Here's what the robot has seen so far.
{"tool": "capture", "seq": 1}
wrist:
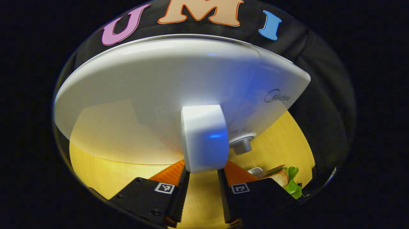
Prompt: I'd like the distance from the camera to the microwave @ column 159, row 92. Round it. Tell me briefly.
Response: The camera is 2 in from the microwave @ column 159, row 92.

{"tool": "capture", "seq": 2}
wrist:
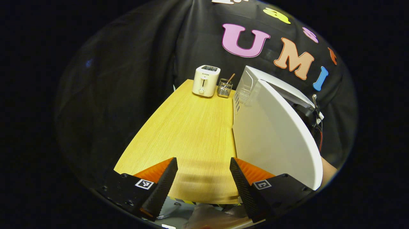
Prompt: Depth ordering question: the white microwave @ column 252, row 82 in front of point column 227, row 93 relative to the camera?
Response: yes

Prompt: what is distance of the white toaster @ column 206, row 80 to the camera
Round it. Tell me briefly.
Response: Approximately 19 in.

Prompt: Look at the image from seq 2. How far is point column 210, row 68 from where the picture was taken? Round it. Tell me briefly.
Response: I'd say 21 in.

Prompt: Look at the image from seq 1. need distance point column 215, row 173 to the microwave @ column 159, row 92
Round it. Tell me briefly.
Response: It comes to 9 in.

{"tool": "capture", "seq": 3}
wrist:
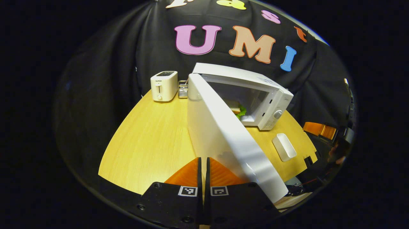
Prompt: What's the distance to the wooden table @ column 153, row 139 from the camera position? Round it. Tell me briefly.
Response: 13 in or so.

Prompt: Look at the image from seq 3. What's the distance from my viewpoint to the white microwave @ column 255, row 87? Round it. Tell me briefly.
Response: Close to 12 in.

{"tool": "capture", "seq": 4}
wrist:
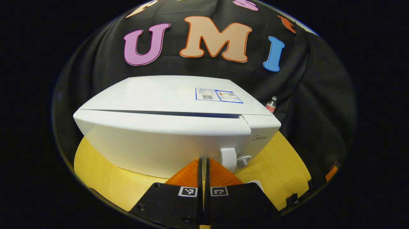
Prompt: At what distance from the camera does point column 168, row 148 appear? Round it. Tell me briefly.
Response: About 5 in from the camera.

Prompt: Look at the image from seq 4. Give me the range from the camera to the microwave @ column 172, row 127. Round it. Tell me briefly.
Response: It's roughly 4 in from the lens.

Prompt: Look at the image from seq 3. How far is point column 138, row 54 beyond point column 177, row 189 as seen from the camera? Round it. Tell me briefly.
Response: Depth difference is 17 in.

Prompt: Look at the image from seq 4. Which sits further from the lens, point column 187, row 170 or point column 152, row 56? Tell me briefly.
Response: Point column 152, row 56 is more distant.

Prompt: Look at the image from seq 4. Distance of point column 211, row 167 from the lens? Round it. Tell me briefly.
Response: The camera is 4 in from point column 211, row 167.

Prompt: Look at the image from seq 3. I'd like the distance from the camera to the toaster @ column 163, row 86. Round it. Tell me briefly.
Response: Its depth is about 20 in.

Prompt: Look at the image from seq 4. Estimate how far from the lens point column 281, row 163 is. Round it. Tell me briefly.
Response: About 12 in.

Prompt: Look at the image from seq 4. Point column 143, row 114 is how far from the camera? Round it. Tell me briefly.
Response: I'd say 4 in.

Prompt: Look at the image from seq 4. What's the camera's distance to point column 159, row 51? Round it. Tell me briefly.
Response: Looks like 15 in.

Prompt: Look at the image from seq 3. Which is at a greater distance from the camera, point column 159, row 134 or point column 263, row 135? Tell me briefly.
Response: That's point column 263, row 135.

